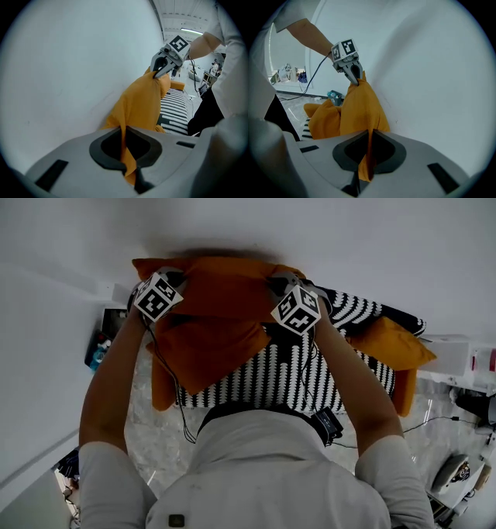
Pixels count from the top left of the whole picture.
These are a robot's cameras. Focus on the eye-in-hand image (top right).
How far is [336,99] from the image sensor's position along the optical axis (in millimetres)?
1004

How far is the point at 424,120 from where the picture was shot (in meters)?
0.129

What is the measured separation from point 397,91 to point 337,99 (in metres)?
1.095

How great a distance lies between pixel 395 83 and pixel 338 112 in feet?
1.687

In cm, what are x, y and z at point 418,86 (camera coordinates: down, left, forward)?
(-4.5, -14.4, 15.4)

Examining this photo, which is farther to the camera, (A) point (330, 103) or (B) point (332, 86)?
(B) point (332, 86)

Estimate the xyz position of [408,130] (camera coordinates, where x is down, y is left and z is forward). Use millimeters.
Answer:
(104, -123, 168)

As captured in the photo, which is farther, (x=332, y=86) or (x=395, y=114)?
(x=332, y=86)

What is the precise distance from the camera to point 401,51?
0.209m

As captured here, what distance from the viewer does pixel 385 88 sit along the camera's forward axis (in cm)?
31.9

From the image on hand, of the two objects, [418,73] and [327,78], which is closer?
[418,73]

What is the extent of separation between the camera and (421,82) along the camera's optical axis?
5.61 inches

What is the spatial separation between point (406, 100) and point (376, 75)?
324mm

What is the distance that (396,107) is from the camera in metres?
0.232

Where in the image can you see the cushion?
[362,108]

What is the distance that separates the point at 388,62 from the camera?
29.8 centimetres

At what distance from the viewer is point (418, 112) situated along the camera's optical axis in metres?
0.150

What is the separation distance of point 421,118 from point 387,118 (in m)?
0.156
